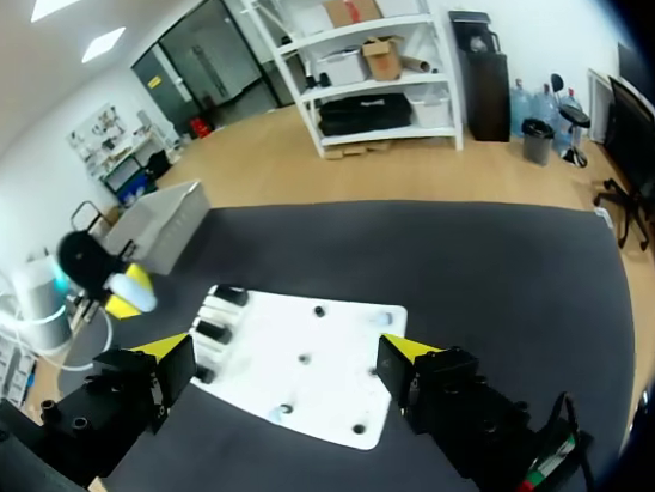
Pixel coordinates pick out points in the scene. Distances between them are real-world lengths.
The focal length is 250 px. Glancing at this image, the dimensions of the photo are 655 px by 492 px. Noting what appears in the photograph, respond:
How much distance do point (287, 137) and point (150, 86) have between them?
3.375 metres

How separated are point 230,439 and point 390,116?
6.476 ft

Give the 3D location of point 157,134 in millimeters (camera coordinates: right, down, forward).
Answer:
(-2946, -2023, 3426)

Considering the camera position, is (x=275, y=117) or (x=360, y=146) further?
(x=275, y=117)

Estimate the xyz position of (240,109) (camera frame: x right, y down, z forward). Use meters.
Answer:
(-1.365, -2.274, 3.573)

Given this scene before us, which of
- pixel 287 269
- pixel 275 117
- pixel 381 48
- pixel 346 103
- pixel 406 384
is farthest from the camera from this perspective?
pixel 275 117

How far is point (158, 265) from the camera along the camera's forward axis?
430mm

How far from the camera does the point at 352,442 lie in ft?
0.630

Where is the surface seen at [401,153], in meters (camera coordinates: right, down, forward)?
(0.571, -0.694, 1.784)

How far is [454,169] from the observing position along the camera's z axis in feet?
4.950

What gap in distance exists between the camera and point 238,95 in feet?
11.033

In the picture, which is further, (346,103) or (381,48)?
(346,103)

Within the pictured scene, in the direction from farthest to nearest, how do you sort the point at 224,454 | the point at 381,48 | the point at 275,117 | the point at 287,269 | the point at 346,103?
the point at 275,117 → the point at 346,103 → the point at 381,48 → the point at 287,269 → the point at 224,454

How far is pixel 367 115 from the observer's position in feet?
5.668

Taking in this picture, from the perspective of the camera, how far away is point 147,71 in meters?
2.901

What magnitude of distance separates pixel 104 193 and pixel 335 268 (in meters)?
4.285

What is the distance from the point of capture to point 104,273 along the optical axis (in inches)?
9.27

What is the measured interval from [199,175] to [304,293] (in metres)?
3.060

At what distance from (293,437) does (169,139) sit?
5129 millimetres

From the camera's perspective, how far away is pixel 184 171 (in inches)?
122.61

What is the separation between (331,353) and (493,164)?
5.835ft

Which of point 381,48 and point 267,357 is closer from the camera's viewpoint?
point 267,357

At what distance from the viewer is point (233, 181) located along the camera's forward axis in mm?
2309
